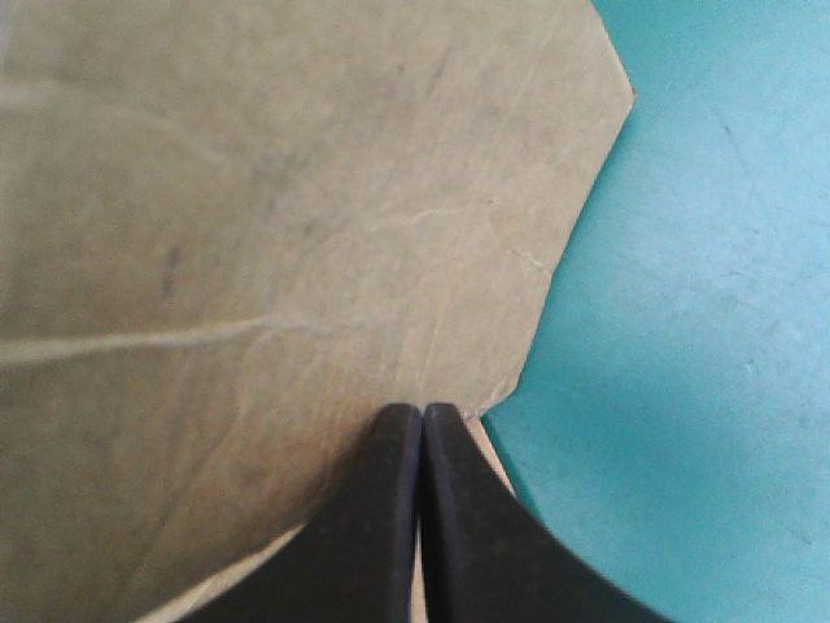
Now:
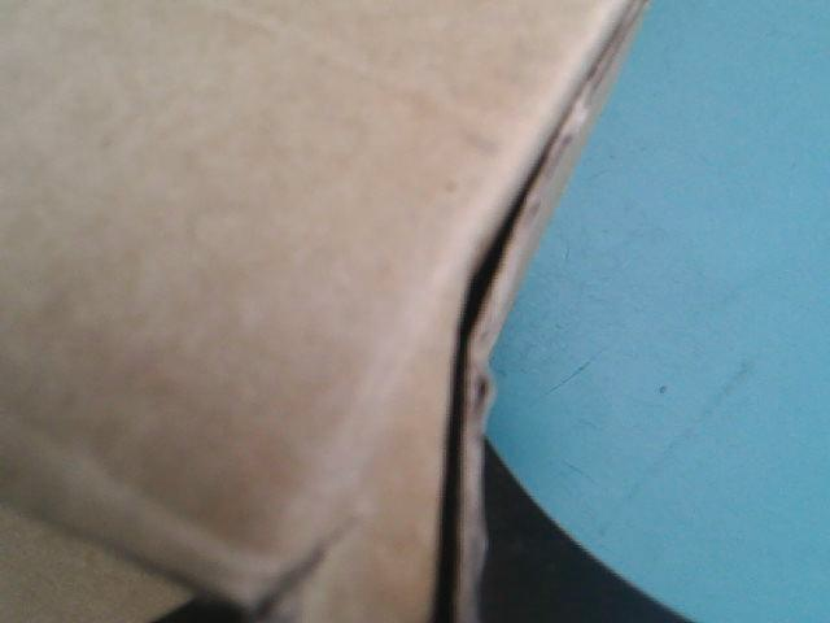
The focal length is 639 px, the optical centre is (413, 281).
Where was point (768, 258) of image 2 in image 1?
out of view
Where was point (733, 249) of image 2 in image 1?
out of view
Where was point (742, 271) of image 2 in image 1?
out of view
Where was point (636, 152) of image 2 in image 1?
out of view
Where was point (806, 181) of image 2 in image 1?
out of view
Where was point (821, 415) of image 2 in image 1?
out of view
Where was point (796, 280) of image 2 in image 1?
out of view
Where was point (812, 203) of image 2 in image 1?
out of view
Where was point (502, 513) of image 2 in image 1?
on the gripper
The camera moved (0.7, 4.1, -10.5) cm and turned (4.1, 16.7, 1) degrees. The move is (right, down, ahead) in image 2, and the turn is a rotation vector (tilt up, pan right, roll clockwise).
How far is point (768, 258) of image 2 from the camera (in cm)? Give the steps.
Same point in image 1: out of view, so can't triangulate
Depth ≈ 30.6 cm
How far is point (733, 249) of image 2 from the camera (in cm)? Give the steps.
Same point in image 1: out of view, so can't triangulate
Depth ≈ 30.8 cm
